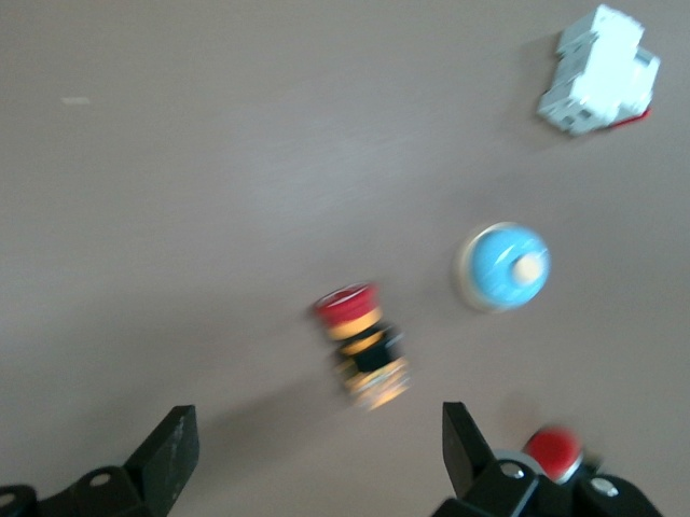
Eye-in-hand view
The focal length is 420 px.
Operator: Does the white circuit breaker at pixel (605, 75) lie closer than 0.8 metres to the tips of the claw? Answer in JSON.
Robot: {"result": true}
